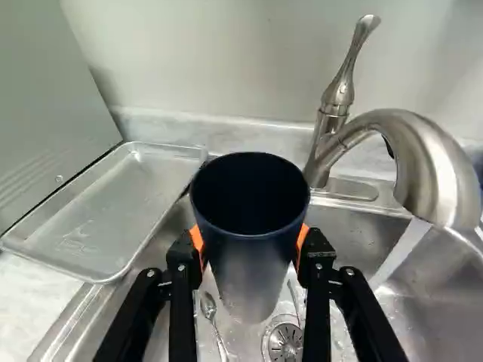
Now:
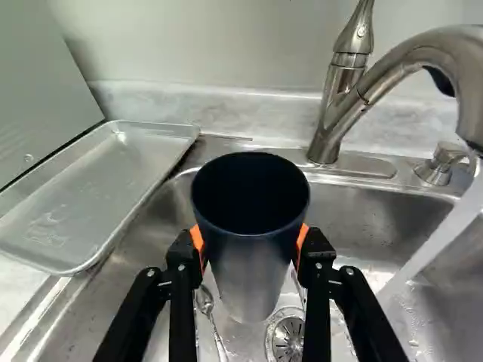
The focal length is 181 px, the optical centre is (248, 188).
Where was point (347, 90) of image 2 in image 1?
[333, 132]
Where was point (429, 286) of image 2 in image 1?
[410, 297]
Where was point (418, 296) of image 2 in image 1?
[401, 306]
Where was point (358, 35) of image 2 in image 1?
[341, 92]
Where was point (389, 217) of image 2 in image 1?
[372, 235]
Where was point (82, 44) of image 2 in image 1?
[105, 75]
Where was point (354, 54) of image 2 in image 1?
[337, 106]
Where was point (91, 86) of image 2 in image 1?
[112, 111]
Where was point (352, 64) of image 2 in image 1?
[336, 113]
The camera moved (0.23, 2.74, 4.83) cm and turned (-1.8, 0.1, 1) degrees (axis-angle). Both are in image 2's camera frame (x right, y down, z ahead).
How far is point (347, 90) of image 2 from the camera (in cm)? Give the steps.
Match in image 1: (333, 132)
Lens distortion: small
Corrected for the turn = (333, 132) rotated by (1.8, -0.1, -1) degrees = (332, 124)
Shift in y = 124 - 90 = 34 px
Pixels from centre = 124 - 188 = -64 px
Depth = (focal length * move down - pixels from centre * move ahead) / shift = (181 * 2.74 - (-64) * 4.83) / 34 = (495.94 - (-309.12)) / 34 = 805.06 / 34 = 23.7 cm
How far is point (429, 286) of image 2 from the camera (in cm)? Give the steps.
Match in image 1: (410, 297)
Lens distortion: too large to triangulate
Depth by eye: about 33.6 cm
